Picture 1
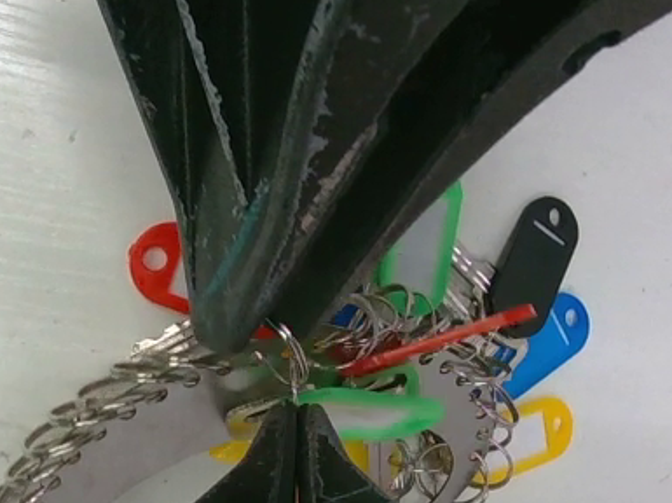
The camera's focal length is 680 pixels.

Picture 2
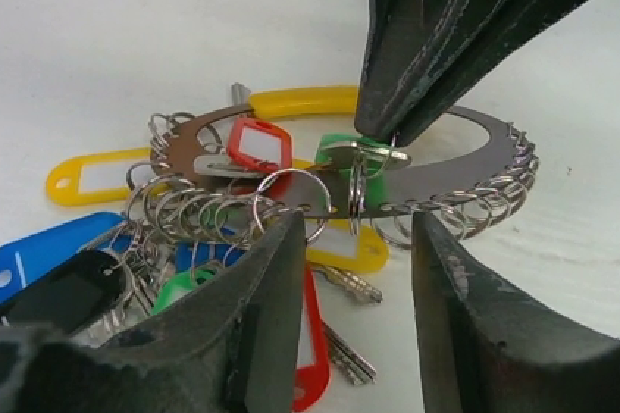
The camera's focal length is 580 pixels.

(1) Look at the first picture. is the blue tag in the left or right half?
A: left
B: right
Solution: B
